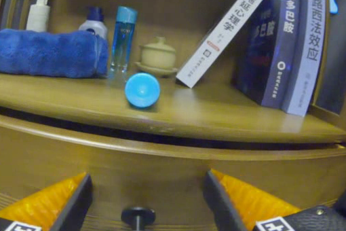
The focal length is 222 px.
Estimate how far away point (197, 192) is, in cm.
14.8
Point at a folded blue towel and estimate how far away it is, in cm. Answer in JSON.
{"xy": [45, 53], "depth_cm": 25.8}
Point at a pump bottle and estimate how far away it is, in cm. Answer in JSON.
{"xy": [39, 8], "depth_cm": 37.3}
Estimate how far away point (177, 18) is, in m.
0.480
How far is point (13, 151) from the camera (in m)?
0.136
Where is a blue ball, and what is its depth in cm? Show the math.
Pixel: (142, 90)
Endpoints: (124, 91), (160, 91)
Apparent span = 160 - 124 = 36 px
True span ≈ 3.3 cm
Distance = focal length * true span / apparent span = 222 * 3.3 / 36 = 20.3 cm
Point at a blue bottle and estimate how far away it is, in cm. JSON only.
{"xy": [123, 38], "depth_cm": 40.5}
